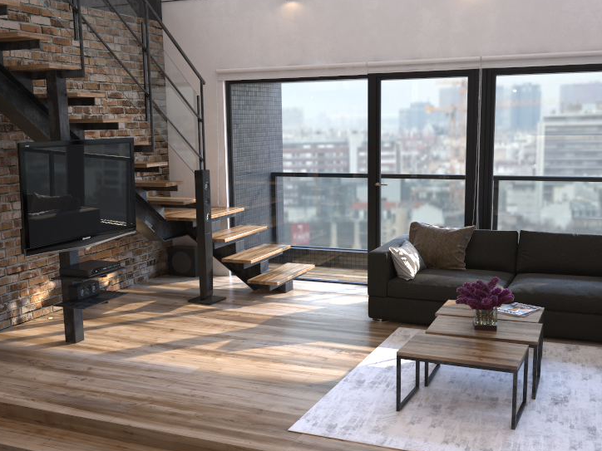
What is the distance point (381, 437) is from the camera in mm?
3773

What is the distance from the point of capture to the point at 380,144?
279 inches

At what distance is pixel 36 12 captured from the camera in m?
6.13

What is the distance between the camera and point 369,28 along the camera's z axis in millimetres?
6900

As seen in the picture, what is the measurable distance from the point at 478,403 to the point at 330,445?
3.33 ft

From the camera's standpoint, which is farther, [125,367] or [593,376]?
[125,367]

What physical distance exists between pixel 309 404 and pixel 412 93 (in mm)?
3636

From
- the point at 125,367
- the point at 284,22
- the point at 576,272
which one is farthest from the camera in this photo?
the point at 284,22

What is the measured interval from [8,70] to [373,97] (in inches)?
130

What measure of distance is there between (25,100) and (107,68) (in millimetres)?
640

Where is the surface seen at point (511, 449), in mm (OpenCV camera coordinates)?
(1041, 1109, 3609)

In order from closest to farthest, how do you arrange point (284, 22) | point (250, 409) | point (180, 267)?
point (250, 409), point (284, 22), point (180, 267)

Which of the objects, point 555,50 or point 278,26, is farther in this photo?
point 278,26

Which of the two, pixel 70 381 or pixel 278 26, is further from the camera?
pixel 278 26

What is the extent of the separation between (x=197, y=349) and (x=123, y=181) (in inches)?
57.1

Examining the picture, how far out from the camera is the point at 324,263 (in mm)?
7478

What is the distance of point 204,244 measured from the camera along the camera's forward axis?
21.8ft

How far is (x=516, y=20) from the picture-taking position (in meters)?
6.38

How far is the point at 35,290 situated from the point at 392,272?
300 cm

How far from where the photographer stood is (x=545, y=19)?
20.6 ft

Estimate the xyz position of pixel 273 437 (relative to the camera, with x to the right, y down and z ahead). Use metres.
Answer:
(-0.14, 1.11, 3.81)

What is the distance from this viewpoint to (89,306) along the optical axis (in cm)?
522

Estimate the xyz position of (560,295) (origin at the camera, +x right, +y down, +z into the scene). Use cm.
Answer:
(189, 51, 536)
